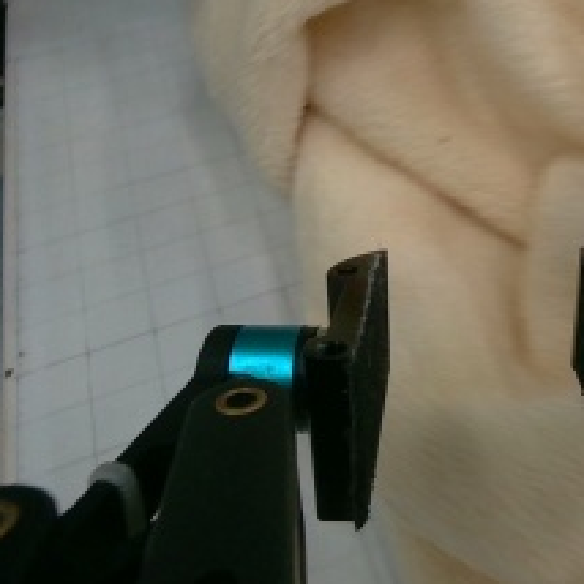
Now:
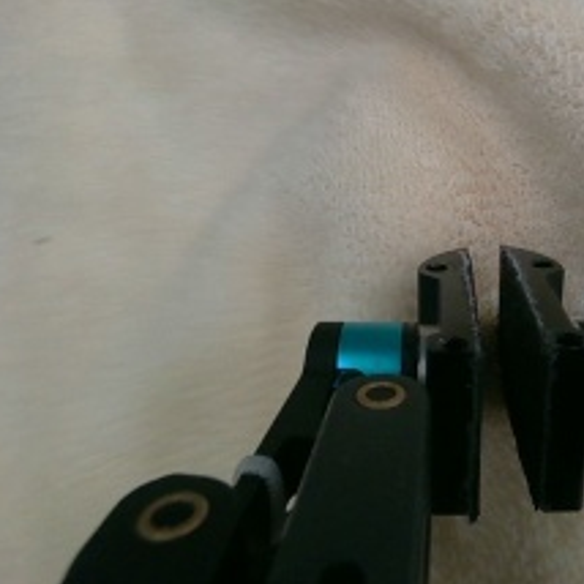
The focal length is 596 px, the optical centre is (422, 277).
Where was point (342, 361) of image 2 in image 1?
on the gripper
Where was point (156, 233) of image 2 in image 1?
hidden
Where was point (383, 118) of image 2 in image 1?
hidden
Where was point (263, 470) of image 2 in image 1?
on the gripper
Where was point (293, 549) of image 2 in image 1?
on the gripper
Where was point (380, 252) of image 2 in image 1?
hidden
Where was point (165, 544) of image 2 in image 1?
on the gripper
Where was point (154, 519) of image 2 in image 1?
on the gripper
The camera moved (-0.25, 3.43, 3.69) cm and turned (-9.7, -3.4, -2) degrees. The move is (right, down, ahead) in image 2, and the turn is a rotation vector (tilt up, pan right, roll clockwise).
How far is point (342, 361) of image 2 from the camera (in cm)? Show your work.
Match in image 1: it moves with the camera, so can't triangulate
Estimated depth ≈ 8.3 cm
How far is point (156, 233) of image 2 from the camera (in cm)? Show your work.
Match in image 1: hidden, so can't triangulate
Estimated depth ≈ 16.0 cm
